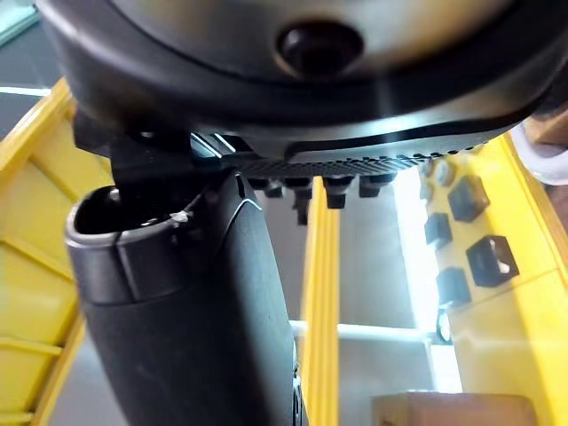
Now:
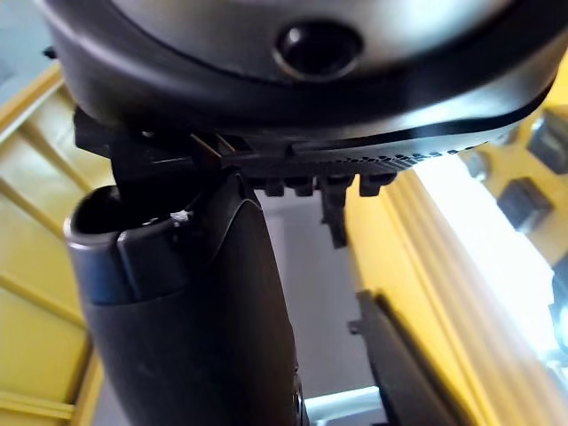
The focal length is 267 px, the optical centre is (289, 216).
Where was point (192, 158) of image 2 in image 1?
on the gripper
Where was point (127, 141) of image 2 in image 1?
on the gripper
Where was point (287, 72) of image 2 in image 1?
on the gripper
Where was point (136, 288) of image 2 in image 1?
on the gripper
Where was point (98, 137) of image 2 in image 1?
on the gripper
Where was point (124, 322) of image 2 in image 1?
on the gripper
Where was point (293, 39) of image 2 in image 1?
on the gripper
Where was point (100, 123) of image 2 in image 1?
on the gripper
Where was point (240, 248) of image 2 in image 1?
on the gripper
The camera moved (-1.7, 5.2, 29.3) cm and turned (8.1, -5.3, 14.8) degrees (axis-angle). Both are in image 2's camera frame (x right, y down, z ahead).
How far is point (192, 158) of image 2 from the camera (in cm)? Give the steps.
In image 1: it moves with the camera, so can't triangulate
Depth by eye: about 6.0 cm
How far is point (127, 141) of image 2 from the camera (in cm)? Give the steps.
In image 1: it moves with the camera, so can't triangulate
Depth by eye: about 6.2 cm
